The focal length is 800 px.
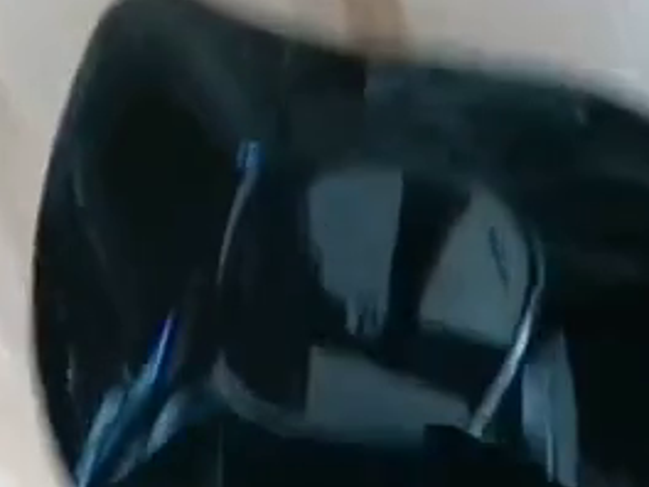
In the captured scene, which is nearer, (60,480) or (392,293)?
(392,293)

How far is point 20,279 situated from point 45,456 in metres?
0.039

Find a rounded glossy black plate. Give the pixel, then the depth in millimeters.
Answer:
[392,340], 96 millimeters

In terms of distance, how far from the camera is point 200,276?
0.092 m

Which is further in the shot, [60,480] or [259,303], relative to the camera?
[60,480]

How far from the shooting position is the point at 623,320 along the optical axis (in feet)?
0.315

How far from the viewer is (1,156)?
0.108 metres

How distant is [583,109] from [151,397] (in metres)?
0.061

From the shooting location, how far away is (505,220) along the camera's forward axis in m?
0.092

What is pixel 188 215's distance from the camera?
91 millimetres

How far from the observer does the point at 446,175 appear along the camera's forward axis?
0.091 m

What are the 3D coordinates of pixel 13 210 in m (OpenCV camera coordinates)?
(-0.045, -0.005, 0.113)

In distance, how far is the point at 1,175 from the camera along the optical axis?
0.361ft

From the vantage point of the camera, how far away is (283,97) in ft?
0.302

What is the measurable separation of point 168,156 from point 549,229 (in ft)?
0.143

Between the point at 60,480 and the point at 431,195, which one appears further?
the point at 60,480

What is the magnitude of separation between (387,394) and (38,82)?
0.196ft

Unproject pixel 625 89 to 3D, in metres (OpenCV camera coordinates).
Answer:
(0.037, -0.019, 0.105)
